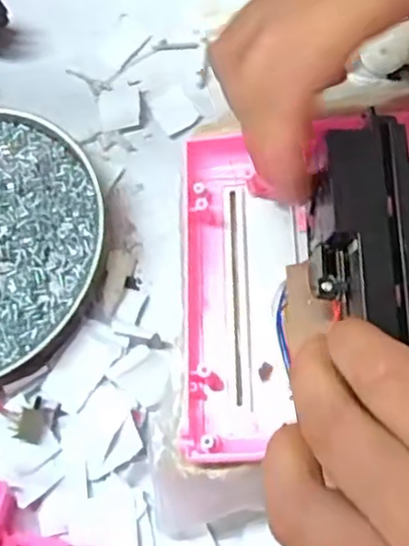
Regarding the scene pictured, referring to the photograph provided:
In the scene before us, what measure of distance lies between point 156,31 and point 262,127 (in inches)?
6.81

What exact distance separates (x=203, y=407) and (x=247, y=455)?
2.6 cm

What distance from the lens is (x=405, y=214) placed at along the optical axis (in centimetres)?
23.6

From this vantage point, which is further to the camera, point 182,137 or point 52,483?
point 182,137

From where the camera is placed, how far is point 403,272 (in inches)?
9.06

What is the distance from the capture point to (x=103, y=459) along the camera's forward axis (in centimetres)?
29.0

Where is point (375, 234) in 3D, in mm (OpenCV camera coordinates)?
(61, -14, 236)

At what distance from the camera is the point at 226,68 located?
0.239 metres

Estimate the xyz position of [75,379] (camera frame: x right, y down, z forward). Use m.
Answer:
(-0.056, 0.046, 0.301)

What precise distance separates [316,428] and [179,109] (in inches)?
7.73

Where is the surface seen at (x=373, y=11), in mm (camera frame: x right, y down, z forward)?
(51, -79, 197)

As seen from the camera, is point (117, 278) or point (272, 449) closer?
point (272, 449)

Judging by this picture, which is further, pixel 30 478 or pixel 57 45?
pixel 57 45

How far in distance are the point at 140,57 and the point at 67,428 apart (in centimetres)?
19.3

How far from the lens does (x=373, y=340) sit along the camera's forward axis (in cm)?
19.5

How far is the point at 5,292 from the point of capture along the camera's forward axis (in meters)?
0.323

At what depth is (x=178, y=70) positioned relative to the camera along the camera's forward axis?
347mm

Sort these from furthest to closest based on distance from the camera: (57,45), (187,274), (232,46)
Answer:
(57,45) > (187,274) > (232,46)

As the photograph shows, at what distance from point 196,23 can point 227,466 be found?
22.7cm

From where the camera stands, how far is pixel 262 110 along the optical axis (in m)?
0.215

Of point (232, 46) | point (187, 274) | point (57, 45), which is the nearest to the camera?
point (232, 46)

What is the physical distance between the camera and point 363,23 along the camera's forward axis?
19.7cm
